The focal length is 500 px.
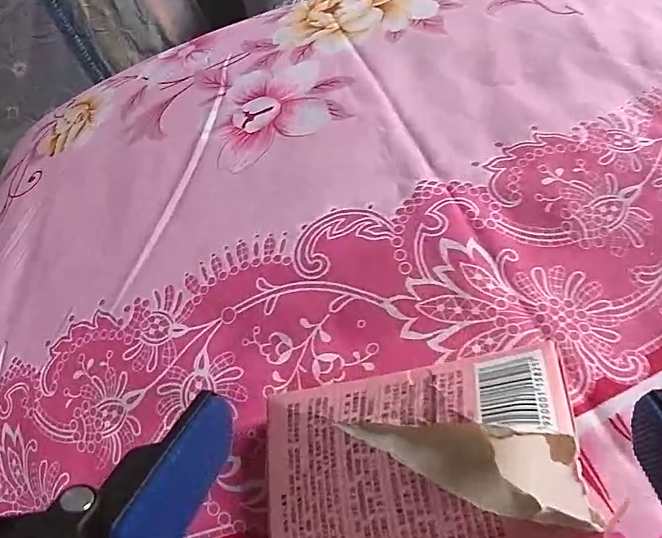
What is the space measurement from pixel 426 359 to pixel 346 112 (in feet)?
0.531

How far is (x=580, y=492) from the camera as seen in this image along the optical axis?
0.112 metres

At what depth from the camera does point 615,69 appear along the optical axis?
24.1cm

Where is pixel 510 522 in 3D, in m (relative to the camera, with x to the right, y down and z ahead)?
(0.044, 0.068, 0.114)

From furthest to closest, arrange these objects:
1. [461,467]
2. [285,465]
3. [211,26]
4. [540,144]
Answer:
[211,26], [540,144], [285,465], [461,467]

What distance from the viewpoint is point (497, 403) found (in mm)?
125

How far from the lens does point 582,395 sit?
14.9 centimetres

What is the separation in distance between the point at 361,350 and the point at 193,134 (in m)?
0.197

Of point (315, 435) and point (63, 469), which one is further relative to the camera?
point (63, 469)

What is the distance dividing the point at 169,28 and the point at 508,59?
1.118 meters

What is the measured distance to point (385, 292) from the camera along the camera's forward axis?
0.198 meters

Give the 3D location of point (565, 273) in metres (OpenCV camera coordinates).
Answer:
(0.090, 0.002, 0.179)

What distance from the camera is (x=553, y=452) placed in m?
0.114

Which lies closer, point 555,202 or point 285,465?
point 285,465

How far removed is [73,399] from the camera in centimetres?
21.0

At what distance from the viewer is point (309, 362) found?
0.624 feet

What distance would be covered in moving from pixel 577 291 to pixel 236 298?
14.1 cm
